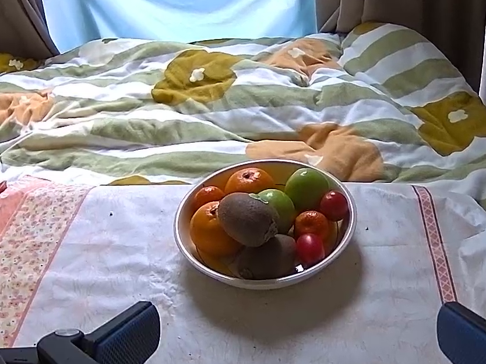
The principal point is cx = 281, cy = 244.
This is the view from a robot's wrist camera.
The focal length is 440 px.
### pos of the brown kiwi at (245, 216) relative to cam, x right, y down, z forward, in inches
(-1.8, 0.5, 16.2)

